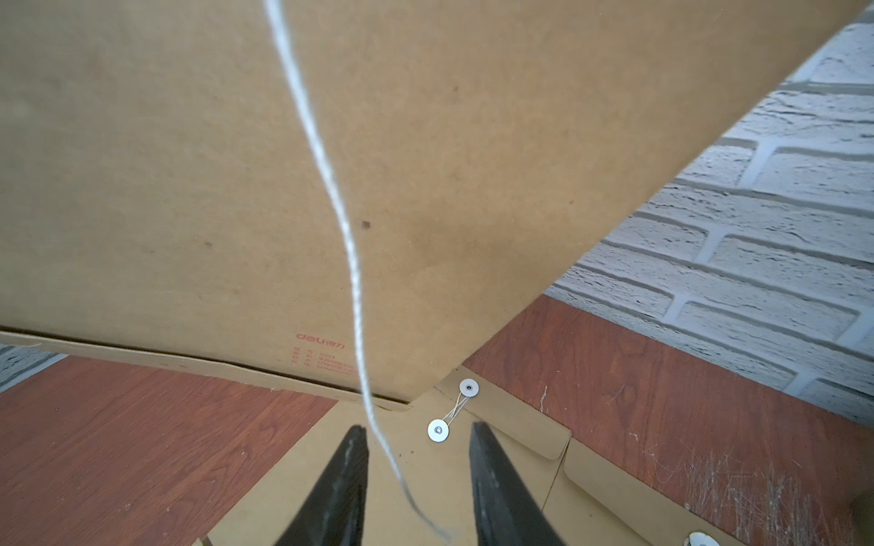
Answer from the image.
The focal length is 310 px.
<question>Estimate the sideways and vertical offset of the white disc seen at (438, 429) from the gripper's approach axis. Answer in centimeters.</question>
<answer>1.7 right; 21.9 down</answer>
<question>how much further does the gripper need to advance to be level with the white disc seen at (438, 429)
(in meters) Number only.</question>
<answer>0.171</answer>
